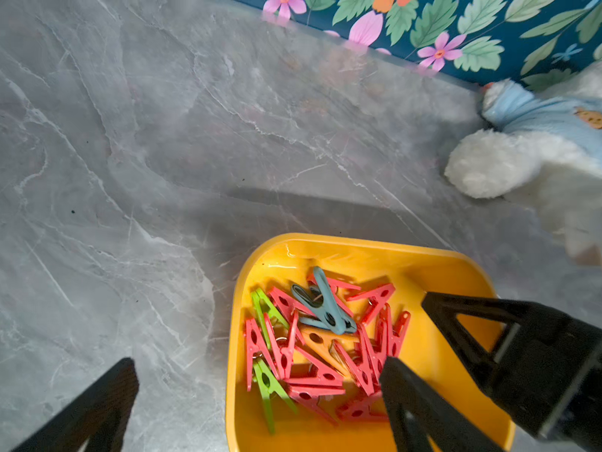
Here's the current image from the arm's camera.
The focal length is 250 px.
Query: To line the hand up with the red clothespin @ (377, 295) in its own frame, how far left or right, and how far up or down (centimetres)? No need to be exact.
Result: right 12, then down 9
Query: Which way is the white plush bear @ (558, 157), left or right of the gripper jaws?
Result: right
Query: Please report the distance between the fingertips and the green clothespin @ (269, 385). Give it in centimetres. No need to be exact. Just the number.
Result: 15
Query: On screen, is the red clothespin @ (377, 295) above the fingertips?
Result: yes
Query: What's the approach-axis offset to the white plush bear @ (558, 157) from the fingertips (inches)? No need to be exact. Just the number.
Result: 9
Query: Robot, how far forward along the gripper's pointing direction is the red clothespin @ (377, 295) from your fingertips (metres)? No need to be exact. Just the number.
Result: 0.14
